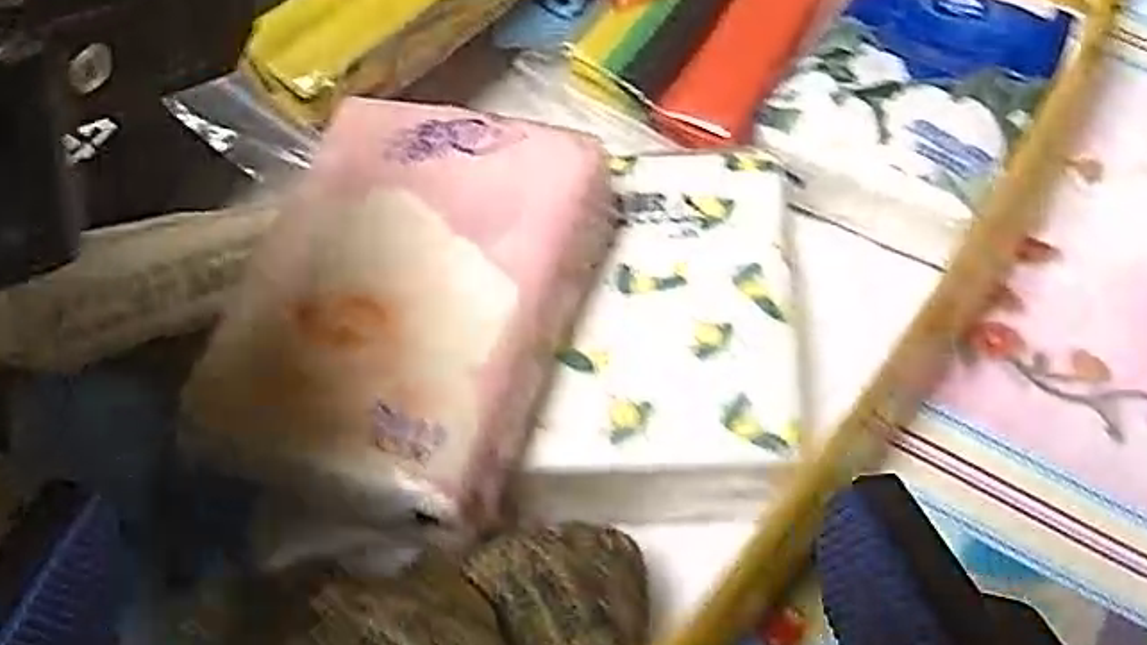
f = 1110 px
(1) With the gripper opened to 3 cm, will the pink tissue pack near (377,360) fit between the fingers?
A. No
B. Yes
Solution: A. No
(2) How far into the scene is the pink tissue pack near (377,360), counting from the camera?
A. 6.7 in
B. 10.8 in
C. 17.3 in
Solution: A. 6.7 in
